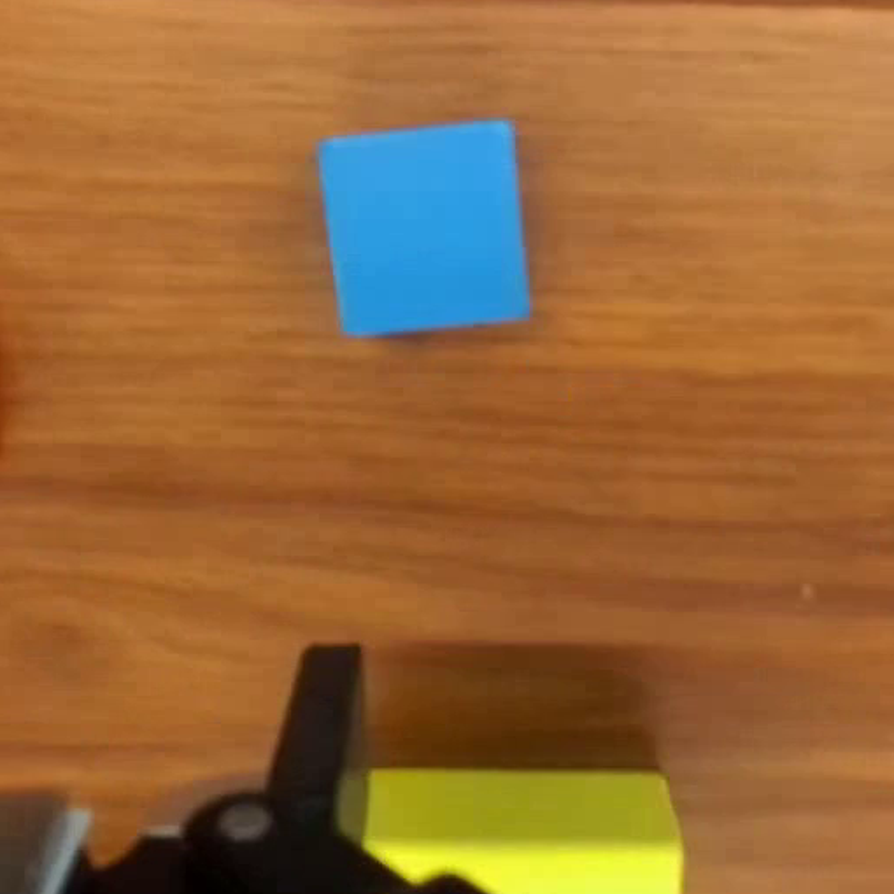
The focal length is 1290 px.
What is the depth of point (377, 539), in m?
0.234
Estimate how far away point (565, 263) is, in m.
0.218
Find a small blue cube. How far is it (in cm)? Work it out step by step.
Pixel: (419, 184)
Edges: (413, 130), (435, 328)
Size in the image = sqrt((435 - 413)^2 + (328 - 130)^2) = 199 px
True size ≈ 3.0 cm
Depth = focal length * true size / size in the image = 1290 * 3.0 / 199 = 19.4 cm
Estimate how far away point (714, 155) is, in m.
0.212
